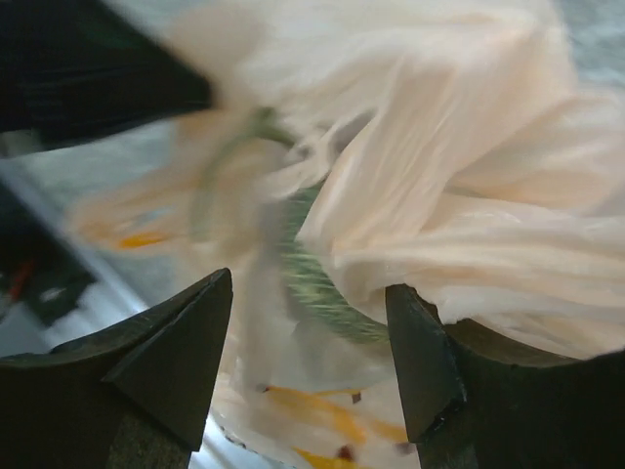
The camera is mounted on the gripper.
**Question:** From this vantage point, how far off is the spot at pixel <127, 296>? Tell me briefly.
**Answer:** Depth: 348 mm.

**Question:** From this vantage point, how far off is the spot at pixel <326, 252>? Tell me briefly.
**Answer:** Depth: 189 mm.

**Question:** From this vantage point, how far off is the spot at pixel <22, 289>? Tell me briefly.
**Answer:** Depth: 372 mm.

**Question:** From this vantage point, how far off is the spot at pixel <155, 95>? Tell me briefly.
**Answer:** Depth: 172 mm.

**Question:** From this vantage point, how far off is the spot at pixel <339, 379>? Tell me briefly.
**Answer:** Depth: 265 mm.

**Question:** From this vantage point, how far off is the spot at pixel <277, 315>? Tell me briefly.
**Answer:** Depth: 257 mm.

